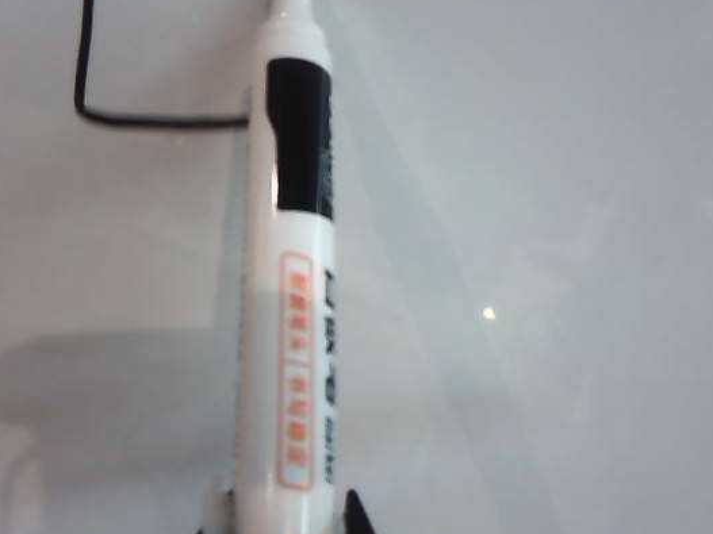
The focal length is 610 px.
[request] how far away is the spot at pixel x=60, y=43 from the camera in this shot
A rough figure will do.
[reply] 14 centimetres
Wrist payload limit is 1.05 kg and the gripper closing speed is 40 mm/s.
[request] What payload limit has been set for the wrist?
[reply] 1.05 kg
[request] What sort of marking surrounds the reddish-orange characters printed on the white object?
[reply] A rounded rectangular outline
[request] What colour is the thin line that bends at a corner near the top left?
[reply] The thin bent line is black.
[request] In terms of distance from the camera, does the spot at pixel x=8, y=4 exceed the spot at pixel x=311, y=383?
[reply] yes
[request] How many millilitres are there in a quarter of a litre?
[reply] 250 millilitres
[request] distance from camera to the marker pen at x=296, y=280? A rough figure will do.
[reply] 9 centimetres
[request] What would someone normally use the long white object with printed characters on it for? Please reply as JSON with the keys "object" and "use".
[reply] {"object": "marker pen", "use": "writing or drawing"}
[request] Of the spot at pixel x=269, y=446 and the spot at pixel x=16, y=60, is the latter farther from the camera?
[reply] yes
